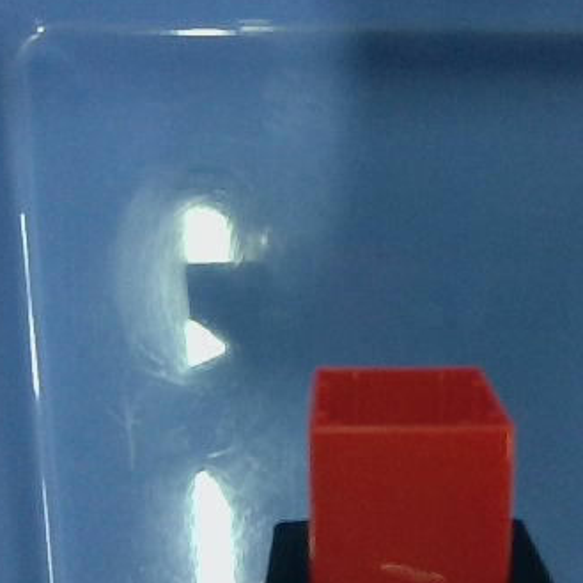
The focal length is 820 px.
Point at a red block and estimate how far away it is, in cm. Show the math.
Pixel: (406, 520)
Edge pixels: (310, 510), (513, 510)
Apparent size = 513 - 310 = 203 px
Real size: about 3.1 cm
Depth = focal length * real size / apparent size = 820 * 3.1 / 203 = 12.5 cm
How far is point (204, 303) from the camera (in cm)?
20.9
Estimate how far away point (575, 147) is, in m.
0.20
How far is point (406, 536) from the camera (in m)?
0.12
